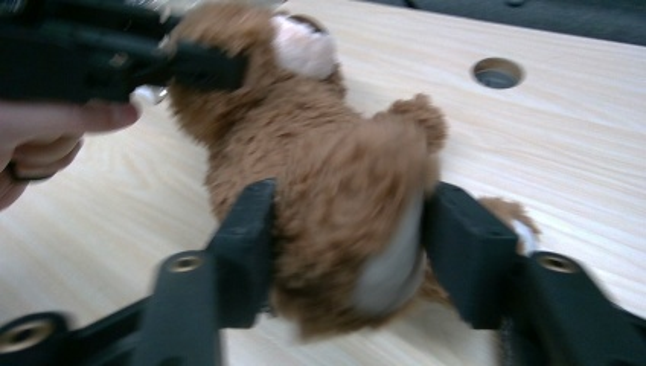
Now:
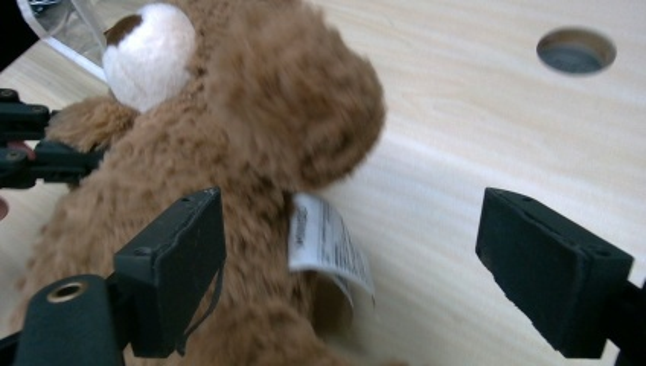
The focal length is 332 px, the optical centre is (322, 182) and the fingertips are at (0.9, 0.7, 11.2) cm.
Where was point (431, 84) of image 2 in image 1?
[397, 94]
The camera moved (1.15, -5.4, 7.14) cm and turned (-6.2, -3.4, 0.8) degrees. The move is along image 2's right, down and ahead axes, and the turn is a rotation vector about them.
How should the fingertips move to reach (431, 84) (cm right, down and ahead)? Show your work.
In image 1: (397, 94)
Lens distortion: small
With the camera's turn undone = (397, 94) rotated by (6.2, 3.4, -0.8) degrees = (420, 51)
Parallax in y = 51 - 84 = -33 px
Pixels from centre = 51 - 182 = -131 px
Depth = (focal length · move down - pixels from centre · move ahead) / parallax = (332 · (-5.4) - (-131) · 7.14) / (-33) = (-1792.8 - (-935.34)) / (-33) = -857.46 / (-33) = 26.0 cm
Right of the camera = (x - centre x) · depth / focal length = (431 - 322) · 26.0 / 332 = 8.5 cm
Down from the camera = (y - centre y) · depth / focal length = (84 - 182) · 26.0 / 332 = -7.7 cm
Offset = (right, down, depth) - fingertips = (8.5, -7.7, 26.0) - (0.9, 0.7, 11.2) = (7.6, -8.4, 14.8) cm
Would closing now pinch that exact spot? no
